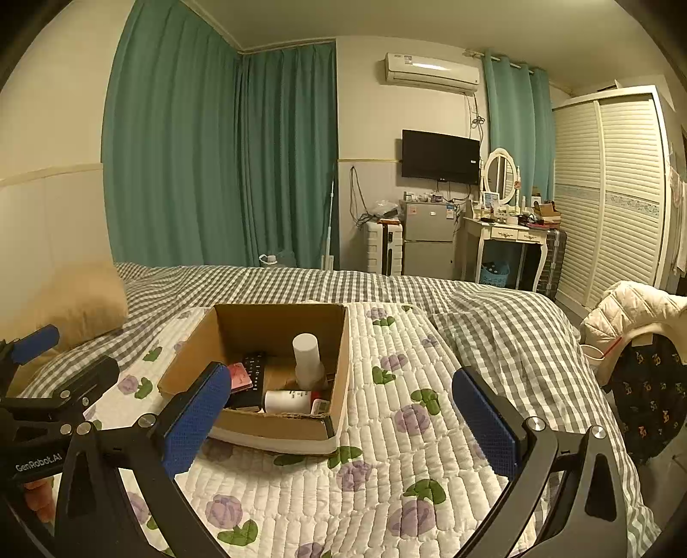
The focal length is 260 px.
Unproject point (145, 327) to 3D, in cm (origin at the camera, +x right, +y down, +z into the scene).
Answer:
(-37.9, 7.6, 40.0)

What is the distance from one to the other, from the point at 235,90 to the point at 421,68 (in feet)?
5.67

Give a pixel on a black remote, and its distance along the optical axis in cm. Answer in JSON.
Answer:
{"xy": [253, 368], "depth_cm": 37.9}

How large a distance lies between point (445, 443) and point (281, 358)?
30.4cm

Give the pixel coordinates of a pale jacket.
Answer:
(635,309)

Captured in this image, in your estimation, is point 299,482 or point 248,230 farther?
point 248,230

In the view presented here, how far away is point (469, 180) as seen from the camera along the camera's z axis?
6.799ft

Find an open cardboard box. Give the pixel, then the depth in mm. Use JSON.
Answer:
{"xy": [188, 356], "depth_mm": 323}

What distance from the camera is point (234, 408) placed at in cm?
29.5

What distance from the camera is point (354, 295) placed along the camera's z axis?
2.046ft

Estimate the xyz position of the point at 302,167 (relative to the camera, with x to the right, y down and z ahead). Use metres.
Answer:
(-0.369, -1.116, 2.248)

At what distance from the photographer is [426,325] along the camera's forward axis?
0.48 metres

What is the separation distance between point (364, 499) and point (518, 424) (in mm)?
242

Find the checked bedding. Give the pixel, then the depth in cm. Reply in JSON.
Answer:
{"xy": [493, 326], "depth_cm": 33.8}

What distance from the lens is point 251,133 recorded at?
2119mm

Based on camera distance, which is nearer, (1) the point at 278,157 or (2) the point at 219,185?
(2) the point at 219,185

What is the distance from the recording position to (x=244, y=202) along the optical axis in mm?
2307

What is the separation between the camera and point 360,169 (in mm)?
2188

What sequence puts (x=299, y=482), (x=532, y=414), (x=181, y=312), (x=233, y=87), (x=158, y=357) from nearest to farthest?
(x=532, y=414) < (x=299, y=482) < (x=158, y=357) < (x=181, y=312) < (x=233, y=87)

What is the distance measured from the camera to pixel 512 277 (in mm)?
2266

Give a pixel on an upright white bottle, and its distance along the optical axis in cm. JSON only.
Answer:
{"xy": [307, 360], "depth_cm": 33.4}

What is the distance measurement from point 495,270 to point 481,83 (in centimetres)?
188.8
